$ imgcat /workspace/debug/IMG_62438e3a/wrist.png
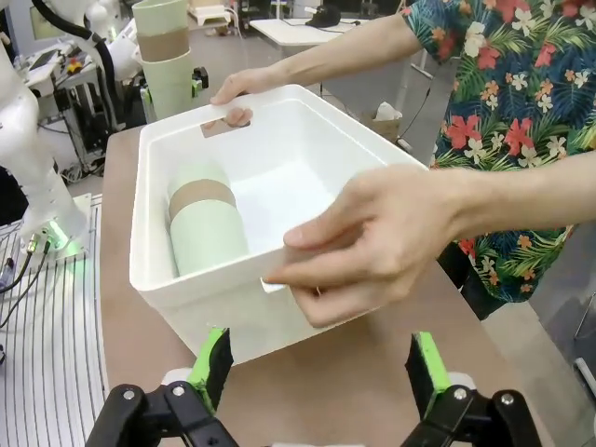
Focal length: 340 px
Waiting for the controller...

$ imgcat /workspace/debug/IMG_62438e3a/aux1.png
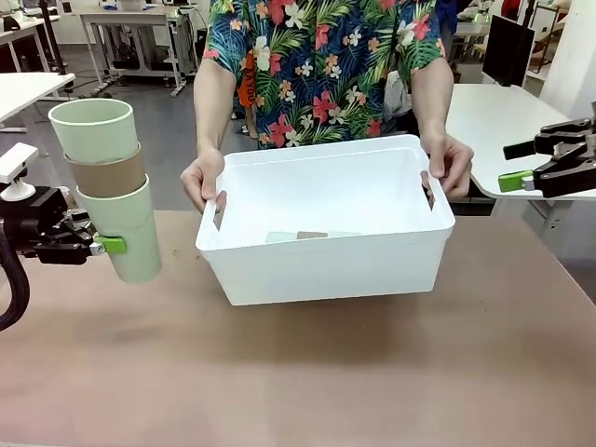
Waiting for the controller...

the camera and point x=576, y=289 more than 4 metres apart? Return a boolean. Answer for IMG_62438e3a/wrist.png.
false
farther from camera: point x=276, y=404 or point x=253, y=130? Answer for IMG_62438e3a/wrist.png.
point x=253, y=130
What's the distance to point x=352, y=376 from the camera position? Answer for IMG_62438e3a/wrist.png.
approx. 0.445 metres
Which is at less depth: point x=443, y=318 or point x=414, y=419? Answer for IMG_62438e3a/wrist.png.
point x=414, y=419
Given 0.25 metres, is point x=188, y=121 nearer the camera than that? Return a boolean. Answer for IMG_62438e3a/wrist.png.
false
